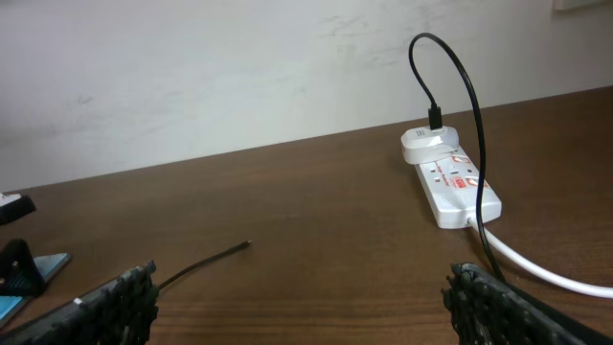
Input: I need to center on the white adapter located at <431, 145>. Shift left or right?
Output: right
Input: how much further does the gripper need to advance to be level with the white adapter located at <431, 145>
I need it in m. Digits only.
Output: 0.302
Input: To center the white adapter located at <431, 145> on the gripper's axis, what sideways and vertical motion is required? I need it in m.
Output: right: 0.160 and down: 0.062
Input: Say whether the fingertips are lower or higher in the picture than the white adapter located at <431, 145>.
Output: lower
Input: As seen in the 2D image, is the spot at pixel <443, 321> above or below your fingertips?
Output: below
